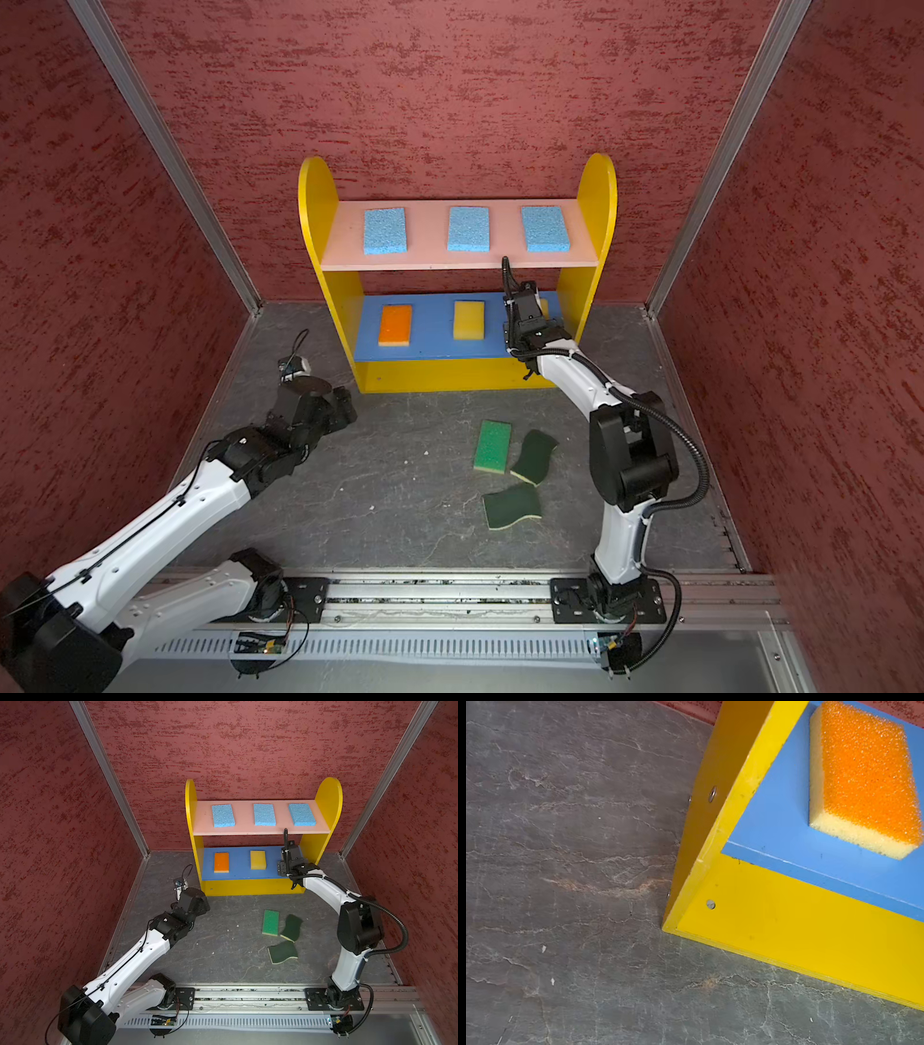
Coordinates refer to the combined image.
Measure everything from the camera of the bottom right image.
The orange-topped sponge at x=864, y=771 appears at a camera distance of 221 millimetres.
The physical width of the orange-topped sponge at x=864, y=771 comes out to 74 millimetres.
